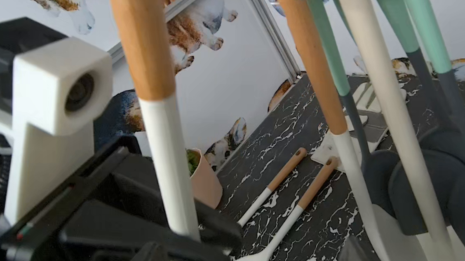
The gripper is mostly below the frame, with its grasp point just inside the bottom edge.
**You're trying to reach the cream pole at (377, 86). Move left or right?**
right

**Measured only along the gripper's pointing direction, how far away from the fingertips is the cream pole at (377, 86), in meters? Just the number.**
0.143

